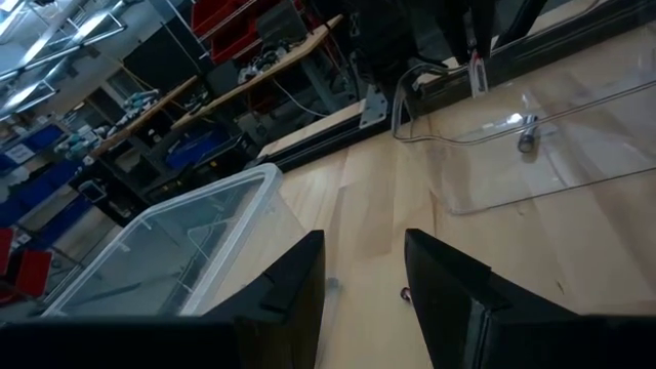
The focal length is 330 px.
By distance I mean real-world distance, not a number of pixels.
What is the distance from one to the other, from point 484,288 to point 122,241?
0.429m

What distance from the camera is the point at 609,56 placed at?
391 mm

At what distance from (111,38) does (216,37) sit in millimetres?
2101

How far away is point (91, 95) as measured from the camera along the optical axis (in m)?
4.463

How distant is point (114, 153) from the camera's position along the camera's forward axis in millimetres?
3315

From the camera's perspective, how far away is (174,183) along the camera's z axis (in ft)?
8.624

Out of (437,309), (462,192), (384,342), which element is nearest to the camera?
(437,309)

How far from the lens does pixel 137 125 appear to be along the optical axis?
311.3cm

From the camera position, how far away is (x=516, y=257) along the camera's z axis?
0.268m

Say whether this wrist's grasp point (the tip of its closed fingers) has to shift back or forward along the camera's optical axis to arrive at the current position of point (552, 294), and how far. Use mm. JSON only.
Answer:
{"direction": "forward", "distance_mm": 123}

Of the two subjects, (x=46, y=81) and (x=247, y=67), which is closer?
(x=247, y=67)

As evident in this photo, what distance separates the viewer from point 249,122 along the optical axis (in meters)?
3.828

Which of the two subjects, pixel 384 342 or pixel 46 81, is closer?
pixel 384 342

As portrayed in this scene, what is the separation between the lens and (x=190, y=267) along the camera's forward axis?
43.9 centimetres

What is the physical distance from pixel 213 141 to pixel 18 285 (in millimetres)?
1995

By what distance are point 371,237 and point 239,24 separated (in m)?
3.323

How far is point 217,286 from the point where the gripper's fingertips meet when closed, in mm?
132

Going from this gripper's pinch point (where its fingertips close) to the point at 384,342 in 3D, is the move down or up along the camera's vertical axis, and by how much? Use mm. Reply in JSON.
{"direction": "down", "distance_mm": 110}

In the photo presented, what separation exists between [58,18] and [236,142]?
3.811m

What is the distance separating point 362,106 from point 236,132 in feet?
8.801

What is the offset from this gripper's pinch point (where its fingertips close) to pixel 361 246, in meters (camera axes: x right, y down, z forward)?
(0.025, 0.049, 0.270)

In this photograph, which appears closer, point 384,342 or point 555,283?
point 555,283

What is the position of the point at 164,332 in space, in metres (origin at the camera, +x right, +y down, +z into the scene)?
(-0.017, 0.015, 0.035)

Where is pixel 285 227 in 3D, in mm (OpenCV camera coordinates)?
(-39, 35, 291)

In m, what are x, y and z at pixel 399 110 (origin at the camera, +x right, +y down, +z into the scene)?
(0.105, -0.118, 0.506)

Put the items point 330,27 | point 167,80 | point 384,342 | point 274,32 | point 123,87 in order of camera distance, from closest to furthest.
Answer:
point 384,342 < point 330,27 < point 274,32 < point 167,80 < point 123,87

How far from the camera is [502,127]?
40.1 centimetres
